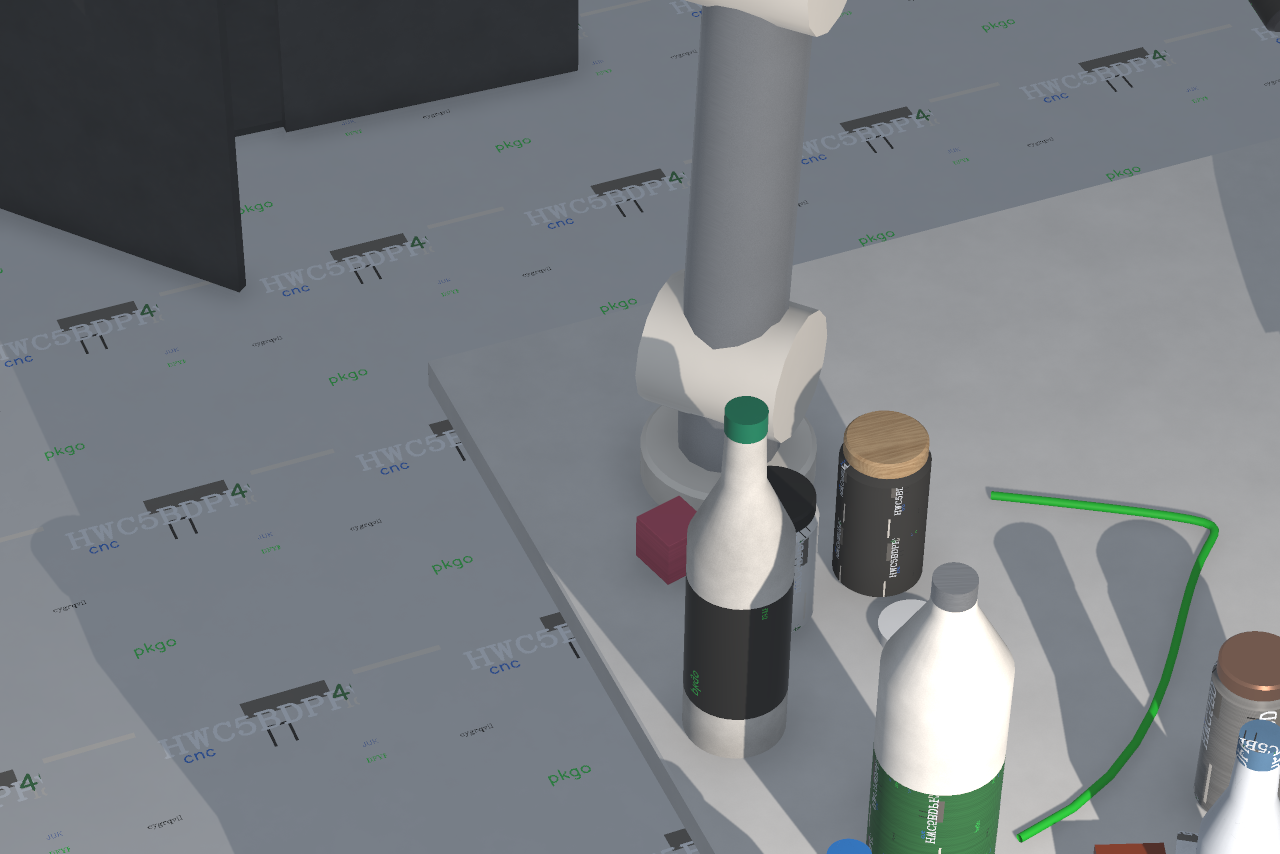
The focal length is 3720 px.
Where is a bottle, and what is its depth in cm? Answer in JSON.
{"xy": [739, 599], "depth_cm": 257.4}
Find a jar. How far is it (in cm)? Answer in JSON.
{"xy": [881, 504], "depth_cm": 273.5}
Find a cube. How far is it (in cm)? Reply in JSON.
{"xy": [665, 538], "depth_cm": 279.3}
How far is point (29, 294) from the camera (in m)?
4.085
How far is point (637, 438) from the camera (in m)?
2.938
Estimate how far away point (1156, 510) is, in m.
2.872
